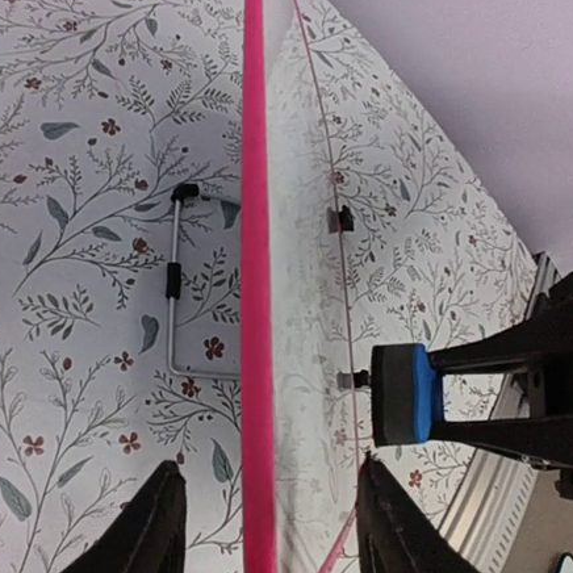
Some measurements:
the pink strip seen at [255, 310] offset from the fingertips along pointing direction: 1.7cm
